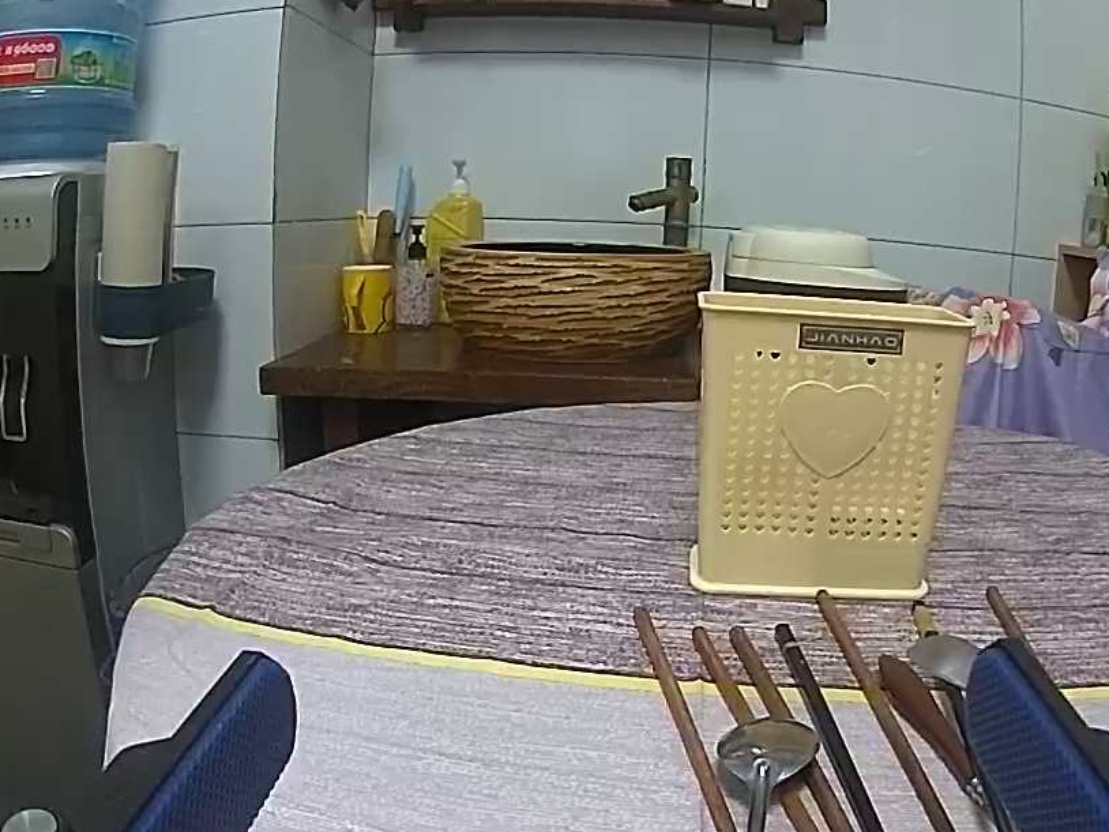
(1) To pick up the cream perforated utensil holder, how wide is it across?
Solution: Close to 13.2 cm.
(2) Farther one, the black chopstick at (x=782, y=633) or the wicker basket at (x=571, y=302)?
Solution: The wicker basket is the farther one.
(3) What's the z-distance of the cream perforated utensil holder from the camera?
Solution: About 41.3 cm.
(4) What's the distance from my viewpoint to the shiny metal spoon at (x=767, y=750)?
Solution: 29.2 cm, roughly.
